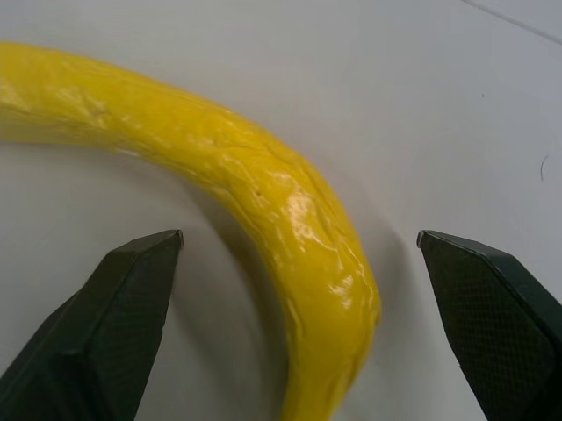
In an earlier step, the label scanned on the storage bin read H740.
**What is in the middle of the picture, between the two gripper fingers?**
It is a long, curved, shiny yellow object that looks like a banana.

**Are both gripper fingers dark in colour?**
Yes, both are dark.

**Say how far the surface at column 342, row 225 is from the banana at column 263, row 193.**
0.7 inches

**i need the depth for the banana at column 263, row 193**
3.0 inches

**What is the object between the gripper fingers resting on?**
On a plain, pale surface

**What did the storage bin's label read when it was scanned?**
The storage bin's label read H740.

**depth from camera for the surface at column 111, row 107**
3.0 inches

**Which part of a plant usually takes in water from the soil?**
The roots

